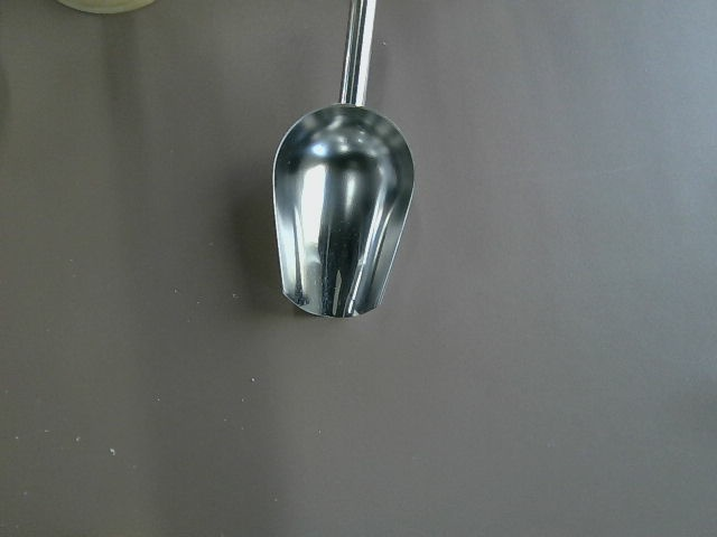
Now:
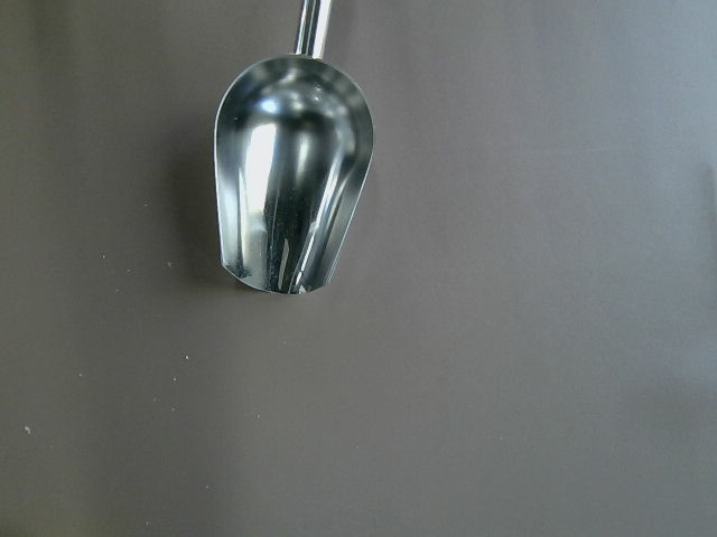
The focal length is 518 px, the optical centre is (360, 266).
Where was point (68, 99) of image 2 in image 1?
[141, 154]
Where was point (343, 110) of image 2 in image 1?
[384, 149]
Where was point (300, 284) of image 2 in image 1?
[353, 308]
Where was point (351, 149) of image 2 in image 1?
[393, 183]
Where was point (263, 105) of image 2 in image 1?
[313, 149]
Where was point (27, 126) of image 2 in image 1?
[106, 180]
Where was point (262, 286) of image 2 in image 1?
[319, 312]
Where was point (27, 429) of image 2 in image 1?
[112, 450]
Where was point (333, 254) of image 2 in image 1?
[382, 279]
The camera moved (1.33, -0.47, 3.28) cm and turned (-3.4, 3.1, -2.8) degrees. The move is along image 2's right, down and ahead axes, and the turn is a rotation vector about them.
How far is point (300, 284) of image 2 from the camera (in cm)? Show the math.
Same point in image 1: (353, 308)
Lens distortion: small
Corrected for the turn = (353, 308) rotated by (3.4, -3.1, 2.8) degrees = (324, 276)
Disparity in x = 324 - 300 = 24 px
Pixels from centre = 324 - 360 = -36 px
Depth = (focal length * move right - pixels from centre * move ahead) / disparity = (518 * 1.33 - (-36) * 3.28) / 24 = (688.94 - (-118.08)) / 24 = 807.02 / 24 = 33.6 cm
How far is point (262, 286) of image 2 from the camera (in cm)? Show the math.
Same point in image 1: (319, 312)
Lens distortion: small
Corrected for the turn = (319, 312) rotated by (3.4, -3.1, 2.8) degrees = (289, 279)
Disparity in x = 289 - 262 = 27 px
Pixels from centre = 289 - 360 = -71 px
Depth = (focal length * move right - pixels from centre * move ahead) / disparity = (518 * 1.33 - (-71) * 3.28) / 27 = (688.94 - (-232.88)) / 27 = 921.82 / 27 = 34.1 cm
